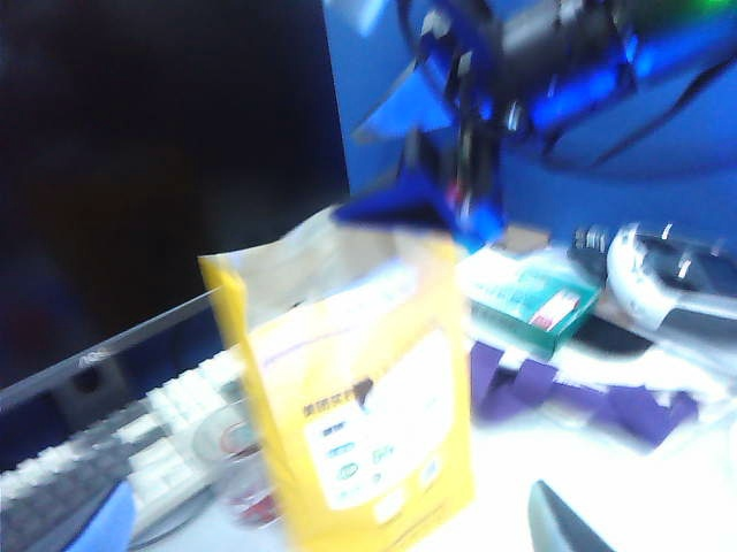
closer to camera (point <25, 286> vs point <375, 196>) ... Point <375, 196>.
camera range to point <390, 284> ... 0.305 meters.
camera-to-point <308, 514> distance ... 0.356 meters.
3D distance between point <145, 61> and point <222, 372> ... 0.339 meters.
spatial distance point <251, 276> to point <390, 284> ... 0.103 meters.
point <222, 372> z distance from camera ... 0.603 meters.
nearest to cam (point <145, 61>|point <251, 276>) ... Point <251, 276>.
